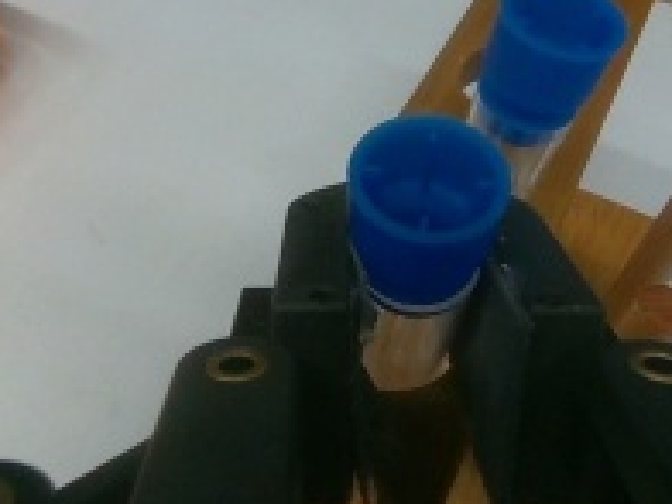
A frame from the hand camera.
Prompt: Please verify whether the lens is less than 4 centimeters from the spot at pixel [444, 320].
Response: No.

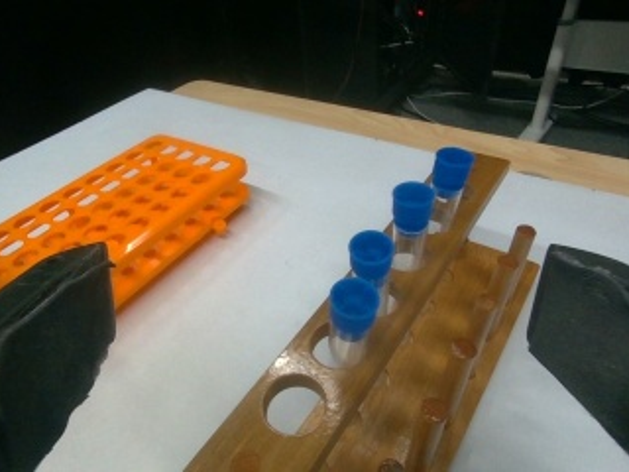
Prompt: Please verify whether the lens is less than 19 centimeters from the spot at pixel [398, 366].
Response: No.

